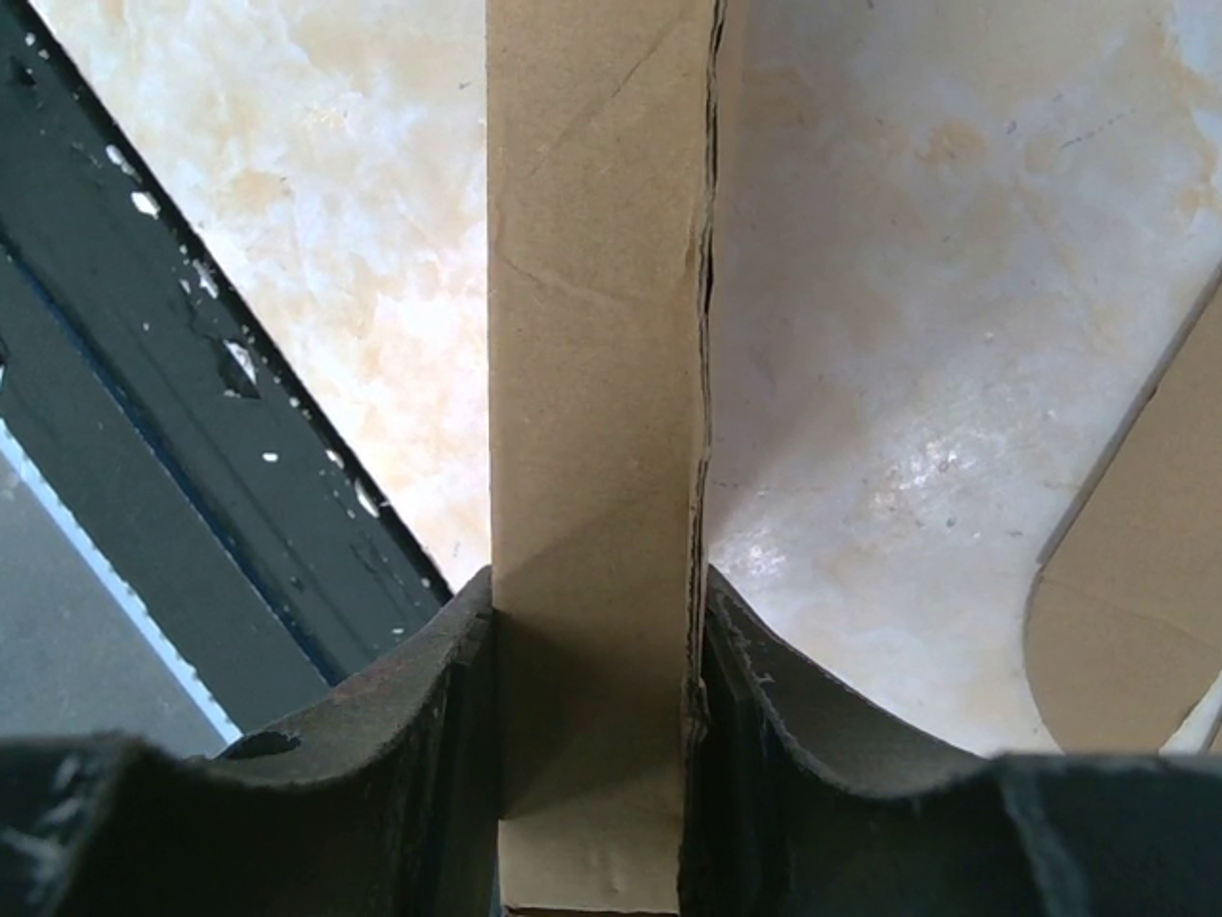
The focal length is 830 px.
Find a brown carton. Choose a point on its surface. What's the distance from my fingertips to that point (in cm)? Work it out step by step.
Where the fingertips would meet: pixel (600, 578), depth ~ 14.9 cm
Brown carton: pixel (602, 65), depth ~ 10.0 cm
Forward = object depth - fingertip depth = 10.0 - 14.9 = -4.9 cm
Right of the fingertips ~ 0.1 cm
Down from the fingertips ~ -6.9 cm
Straight-line distance = sqrt(forward**2 + right**2 + down**2) = sqrt((-4.9)**2 + 0.1**2 + (-6.9)**2) = 8.5 cm
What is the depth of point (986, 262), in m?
0.22
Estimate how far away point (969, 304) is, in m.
0.23
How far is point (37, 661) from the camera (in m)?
0.35
